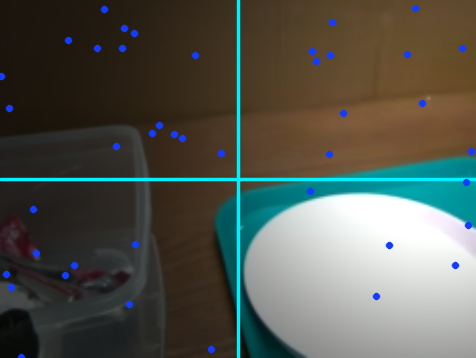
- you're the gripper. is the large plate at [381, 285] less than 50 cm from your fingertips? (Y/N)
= Y
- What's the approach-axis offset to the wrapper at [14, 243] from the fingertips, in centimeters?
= 20.1
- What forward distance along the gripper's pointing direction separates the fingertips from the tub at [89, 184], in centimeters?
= 23.9
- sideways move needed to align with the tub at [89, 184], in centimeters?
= 12.9 to the left
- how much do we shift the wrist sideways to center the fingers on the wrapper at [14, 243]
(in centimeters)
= 17.4 to the left
